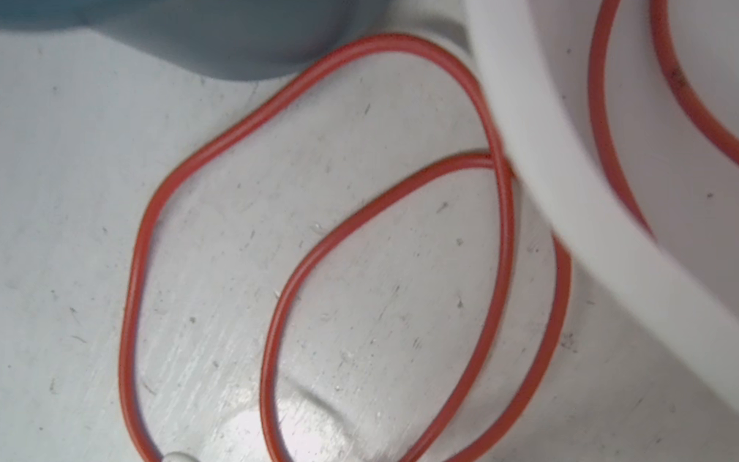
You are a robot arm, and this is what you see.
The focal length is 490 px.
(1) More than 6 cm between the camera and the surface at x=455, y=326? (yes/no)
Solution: Yes
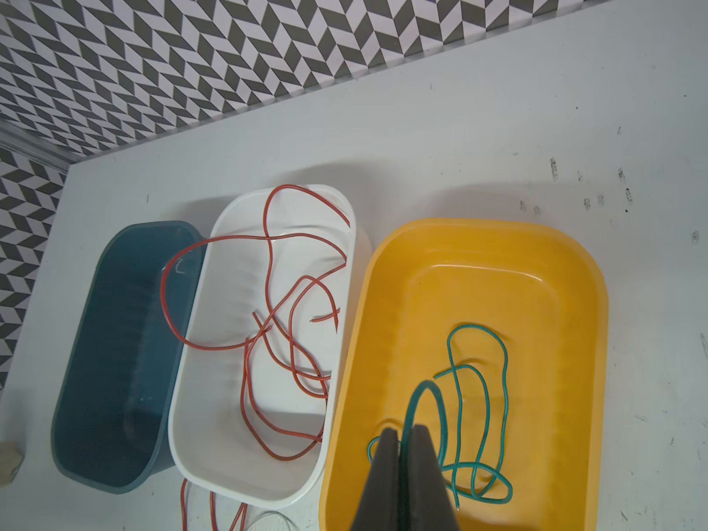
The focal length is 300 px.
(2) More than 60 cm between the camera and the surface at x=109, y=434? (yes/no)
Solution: No
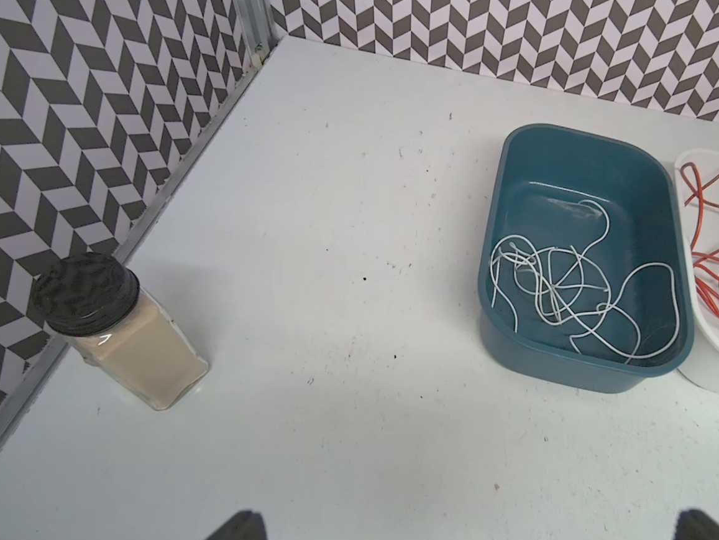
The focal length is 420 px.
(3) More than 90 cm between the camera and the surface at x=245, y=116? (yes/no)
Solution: No
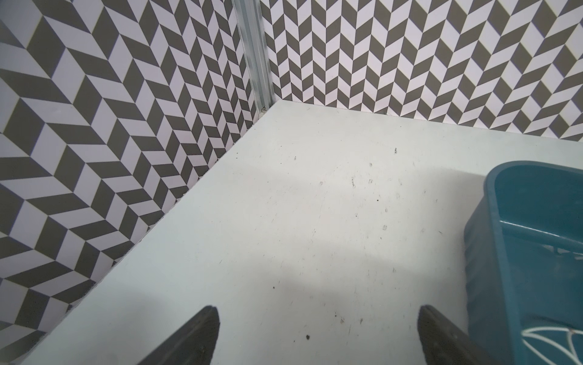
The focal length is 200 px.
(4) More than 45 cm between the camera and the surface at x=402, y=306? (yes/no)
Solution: No
